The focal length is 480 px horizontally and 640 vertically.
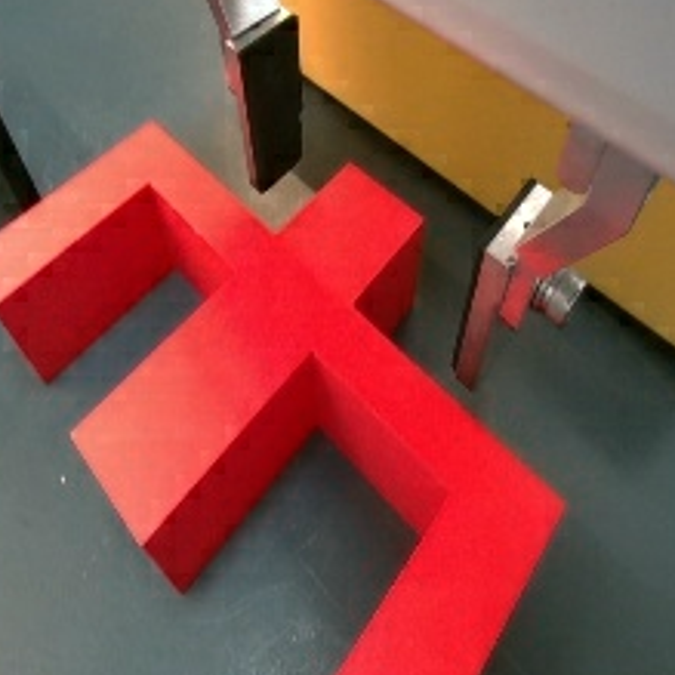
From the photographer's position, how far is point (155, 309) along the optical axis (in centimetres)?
16.8

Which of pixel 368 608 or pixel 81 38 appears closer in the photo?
pixel 368 608

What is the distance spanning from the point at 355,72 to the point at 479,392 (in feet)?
0.372

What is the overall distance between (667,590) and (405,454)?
0.077 m

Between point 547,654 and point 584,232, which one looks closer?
point 584,232

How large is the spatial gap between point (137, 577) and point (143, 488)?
0.031 meters

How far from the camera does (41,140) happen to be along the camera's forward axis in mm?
213

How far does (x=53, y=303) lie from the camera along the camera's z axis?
0.145m

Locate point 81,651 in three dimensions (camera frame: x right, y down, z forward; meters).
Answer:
(-0.064, 0.059, 0.119)

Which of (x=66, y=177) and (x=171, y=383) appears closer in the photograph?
(x=171, y=383)

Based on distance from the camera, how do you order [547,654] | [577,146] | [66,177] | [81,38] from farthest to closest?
[81,38]
[66,177]
[547,654]
[577,146]

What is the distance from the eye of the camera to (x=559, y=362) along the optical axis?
0.156m

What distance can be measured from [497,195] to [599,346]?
2.09 inches

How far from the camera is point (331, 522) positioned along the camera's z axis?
13.3 centimetres

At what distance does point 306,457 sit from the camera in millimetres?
142

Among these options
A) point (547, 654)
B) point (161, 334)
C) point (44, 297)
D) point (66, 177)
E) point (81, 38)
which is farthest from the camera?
point (81, 38)

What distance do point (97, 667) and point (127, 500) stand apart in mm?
38

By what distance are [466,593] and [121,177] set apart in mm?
136

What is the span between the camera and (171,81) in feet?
0.758

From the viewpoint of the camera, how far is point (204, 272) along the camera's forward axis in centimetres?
15.6

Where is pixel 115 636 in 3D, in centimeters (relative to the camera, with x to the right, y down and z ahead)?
(-5.6, 5.7, 12.0)

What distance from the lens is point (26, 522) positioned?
0.134 metres

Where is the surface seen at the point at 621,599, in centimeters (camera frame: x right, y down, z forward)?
(7.4, 5.1, 12.2)
